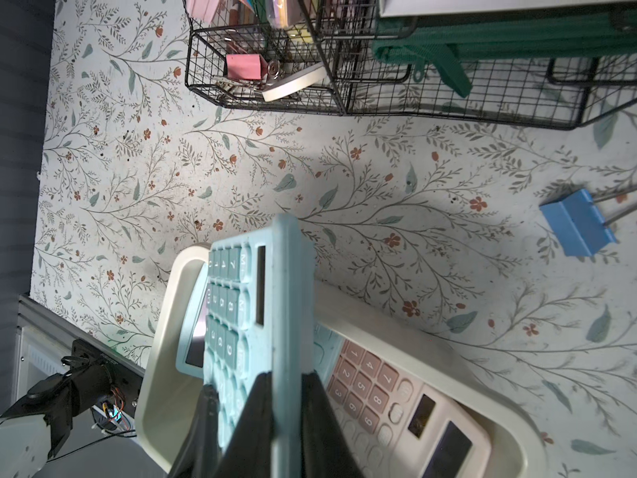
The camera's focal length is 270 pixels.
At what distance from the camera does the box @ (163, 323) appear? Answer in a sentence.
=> The z-distance from the camera to the box @ (163, 323) is 24.2 cm.
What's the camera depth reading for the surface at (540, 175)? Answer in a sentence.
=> The depth of the surface at (540, 175) is 28.5 cm.
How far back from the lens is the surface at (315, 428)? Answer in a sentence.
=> The camera is separated from the surface at (315, 428) by 6.8 cm.
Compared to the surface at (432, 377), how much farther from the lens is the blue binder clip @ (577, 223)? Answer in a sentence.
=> The difference in camera distance, the blue binder clip @ (577, 223) minus the surface at (432, 377), is 7.9 cm.
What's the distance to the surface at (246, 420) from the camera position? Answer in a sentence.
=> Looking through the camera, the surface at (246, 420) is about 6.8 cm away.
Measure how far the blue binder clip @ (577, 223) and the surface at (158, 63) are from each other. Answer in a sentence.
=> The segment joining the blue binder clip @ (577, 223) and the surface at (158, 63) has a length of 56.1 cm.
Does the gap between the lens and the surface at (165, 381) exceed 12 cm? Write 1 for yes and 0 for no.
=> 1
